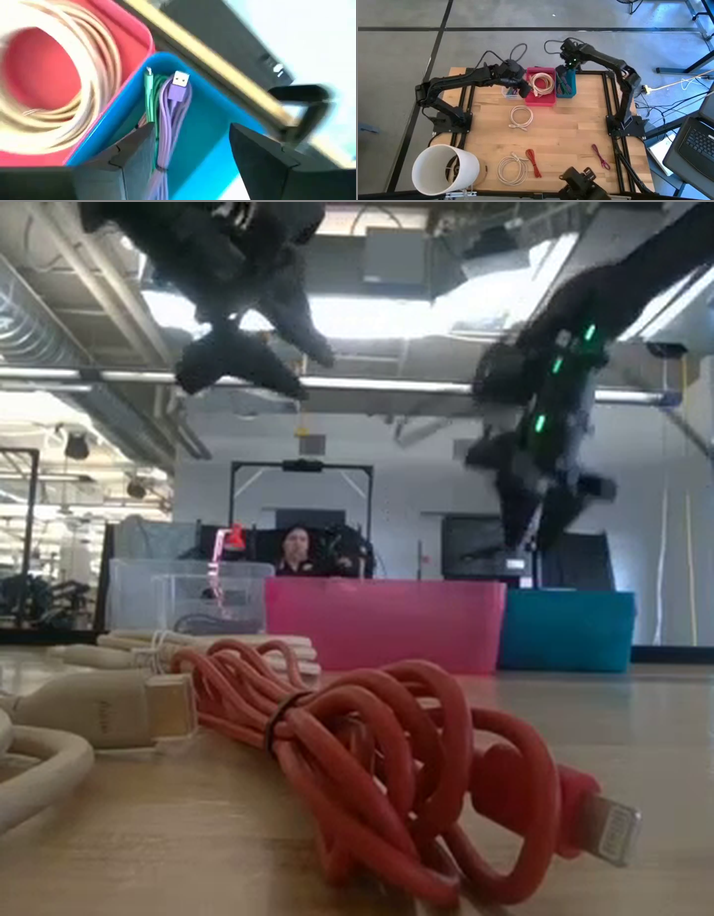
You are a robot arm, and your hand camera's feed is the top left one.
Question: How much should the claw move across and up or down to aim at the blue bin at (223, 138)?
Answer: right: 4.5 centimeters; down: 6.6 centimeters

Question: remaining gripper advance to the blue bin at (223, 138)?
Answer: about 9.3 centimeters

